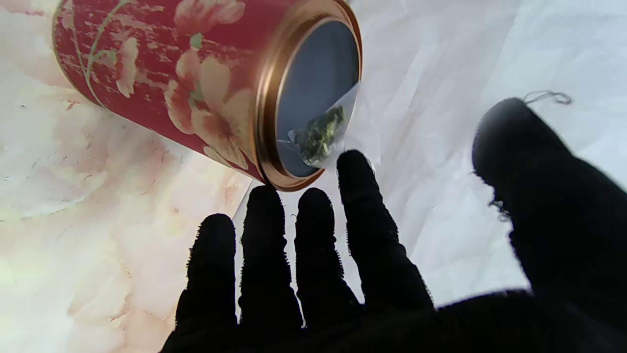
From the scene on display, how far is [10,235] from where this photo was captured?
0.183m

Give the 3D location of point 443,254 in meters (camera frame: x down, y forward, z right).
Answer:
(0.082, 0.270, 0.126)

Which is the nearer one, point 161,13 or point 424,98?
point 161,13

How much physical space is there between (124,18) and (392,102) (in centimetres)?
31.0

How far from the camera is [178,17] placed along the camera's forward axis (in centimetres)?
11.8

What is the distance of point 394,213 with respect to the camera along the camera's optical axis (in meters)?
0.305

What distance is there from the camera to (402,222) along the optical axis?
297mm

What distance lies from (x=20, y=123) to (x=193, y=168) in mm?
146

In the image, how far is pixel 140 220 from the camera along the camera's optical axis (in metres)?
0.267

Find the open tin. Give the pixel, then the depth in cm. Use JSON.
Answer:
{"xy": [195, 83], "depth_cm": 11.6}

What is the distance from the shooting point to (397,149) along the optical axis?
1.106 feet

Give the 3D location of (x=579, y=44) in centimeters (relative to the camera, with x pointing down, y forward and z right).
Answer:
(-14.8, 30.2, 30.0)

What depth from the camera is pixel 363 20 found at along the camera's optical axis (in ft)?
1.473

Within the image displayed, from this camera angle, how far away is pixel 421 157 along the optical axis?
0.321 meters

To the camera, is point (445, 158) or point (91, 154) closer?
point (91, 154)

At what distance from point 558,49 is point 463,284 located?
0.966ft

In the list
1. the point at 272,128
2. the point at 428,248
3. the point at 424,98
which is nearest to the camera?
the point at 272,128

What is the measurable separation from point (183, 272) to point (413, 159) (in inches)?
12.74
